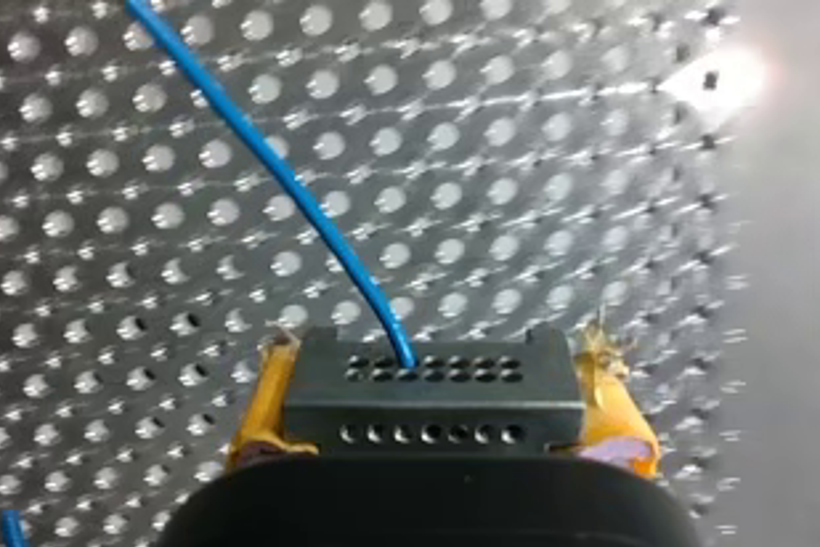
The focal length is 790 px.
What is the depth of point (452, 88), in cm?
26.9
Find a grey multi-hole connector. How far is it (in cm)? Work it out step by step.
Pixel: (489, 394)
Edges: (290, 390), (577, 390)
Size in pixels = 577 − 290 = 287 px
Real size ≈ 4.5 cm
Depth = focal length × real size ÷ size in pixels = 790 × 4.5 ÷ 287 = 12.4 cm
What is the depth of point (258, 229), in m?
0.283
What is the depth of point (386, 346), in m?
0.135
